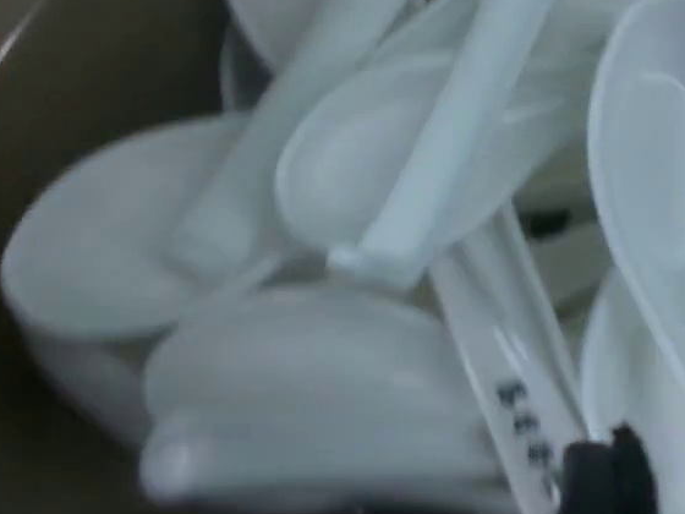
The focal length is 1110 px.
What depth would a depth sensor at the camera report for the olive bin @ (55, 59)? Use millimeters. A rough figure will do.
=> 223
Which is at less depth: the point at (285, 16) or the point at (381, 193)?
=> point at (381, 193)
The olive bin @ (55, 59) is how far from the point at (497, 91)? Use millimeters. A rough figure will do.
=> 85
